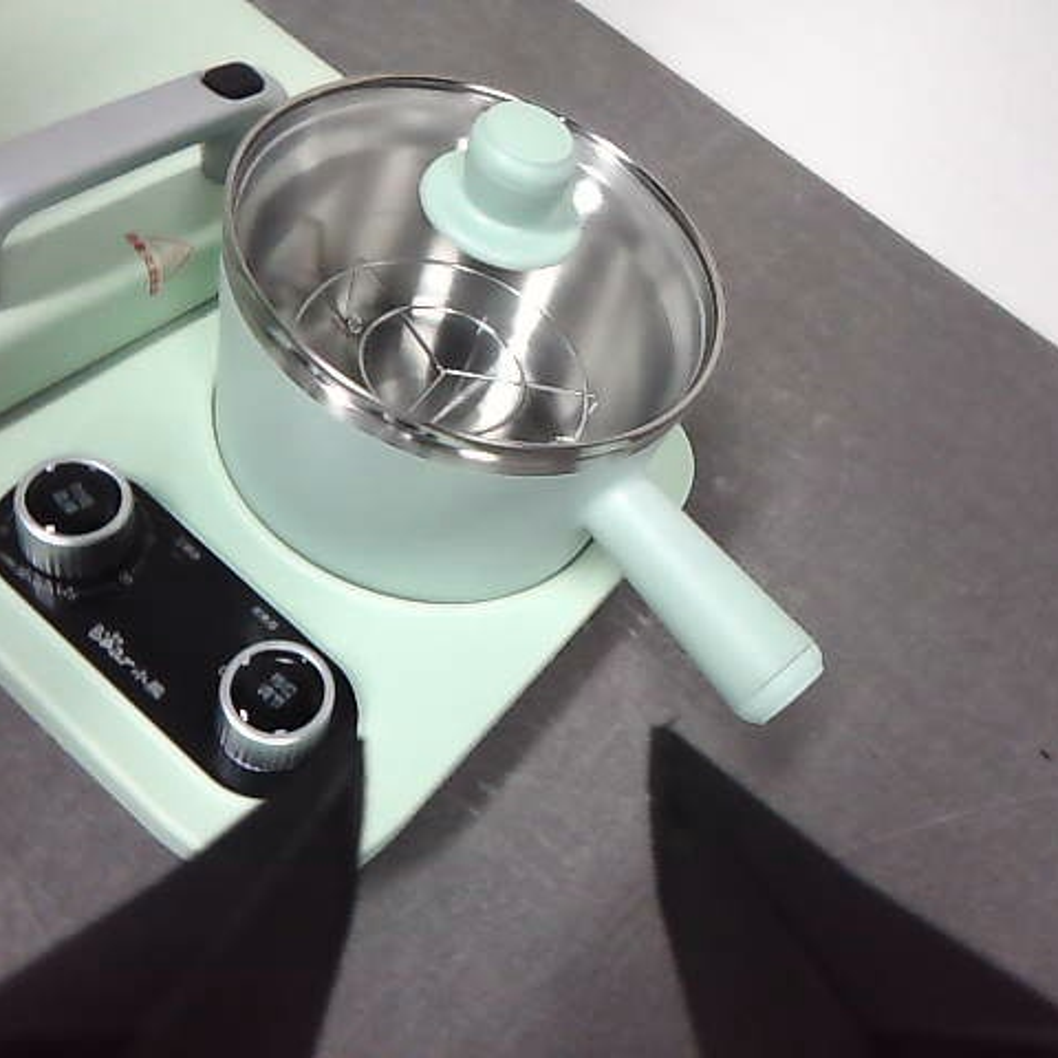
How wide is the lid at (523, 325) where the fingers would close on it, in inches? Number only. 3.8
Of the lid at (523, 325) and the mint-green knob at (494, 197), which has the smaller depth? mint-green knob
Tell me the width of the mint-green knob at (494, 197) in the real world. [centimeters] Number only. 4.1
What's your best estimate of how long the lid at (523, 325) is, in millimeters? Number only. 151
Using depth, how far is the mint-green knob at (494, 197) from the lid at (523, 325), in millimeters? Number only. 100
